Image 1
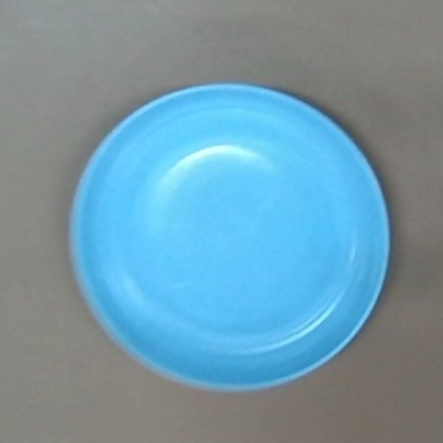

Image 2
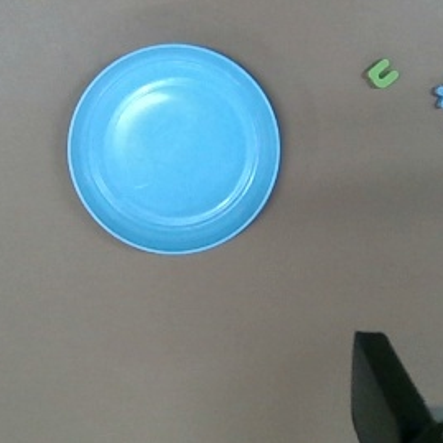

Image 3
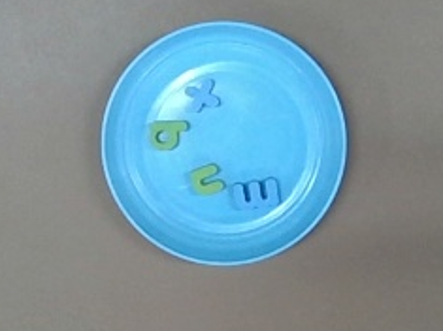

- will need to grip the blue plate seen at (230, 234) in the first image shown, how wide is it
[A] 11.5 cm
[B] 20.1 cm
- [B] 20.1 cm
